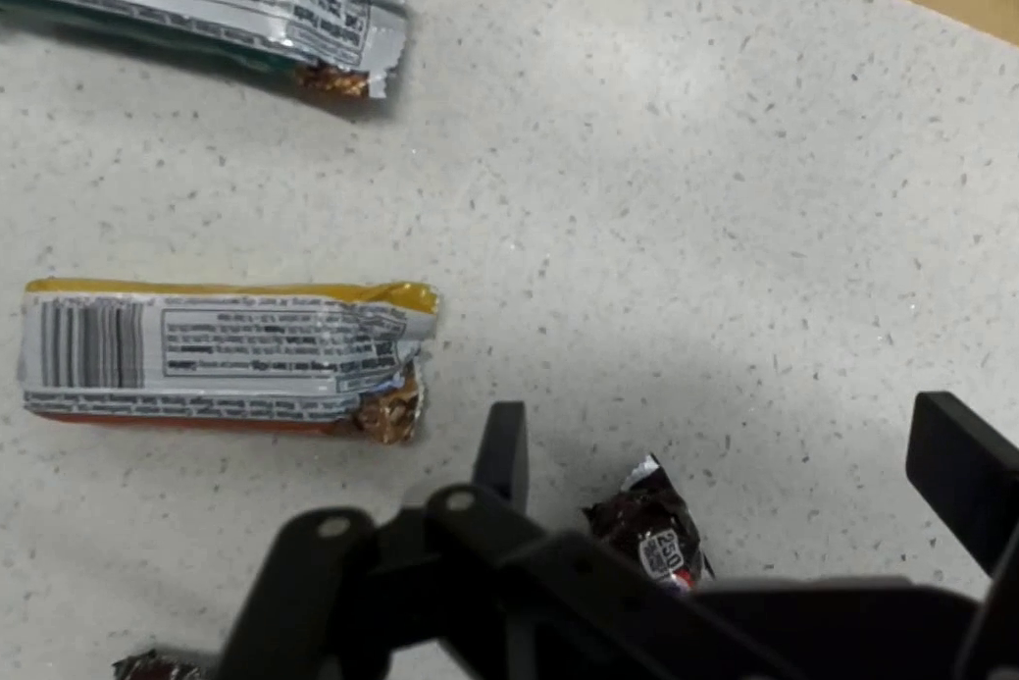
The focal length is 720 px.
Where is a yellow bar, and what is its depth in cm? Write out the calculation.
Pixel: (226, 344)
Edges: (21, 341), (418, 363)
Span in the image = sqrt((418 - 21)^2 + (363 - 341)^2) = 398 px
Real span ≈ 10.8 cm
Distance from the camera = focal length * real span / span in the image = 720 * 10.8 / 398 = 19.5 cm
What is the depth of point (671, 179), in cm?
21.0
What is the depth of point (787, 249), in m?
0.209
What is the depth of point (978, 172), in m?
0.204
